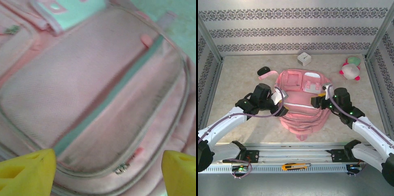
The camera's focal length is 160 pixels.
### How much should the claw move across and up or down to aim at the zipped pocket at <86, 90> (mm)?
left 24 mm, up 6 mm

### Quick check: fingertips to the zipped pocket at <86, 90>, along the approach axis, how far (mm)?
88 mm

